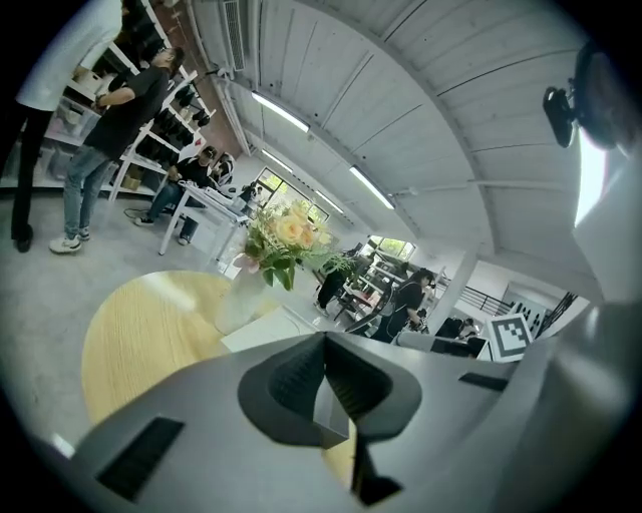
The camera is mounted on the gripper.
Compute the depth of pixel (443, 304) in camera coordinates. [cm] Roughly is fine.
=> It's 221 centimeters away.
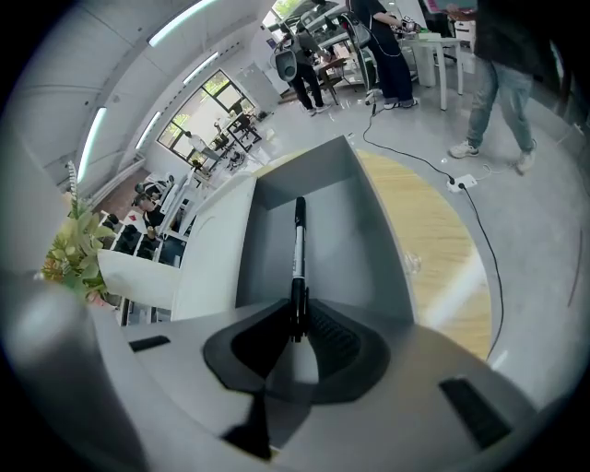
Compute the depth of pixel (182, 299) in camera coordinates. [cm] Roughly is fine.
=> It's 12 centimeters away.
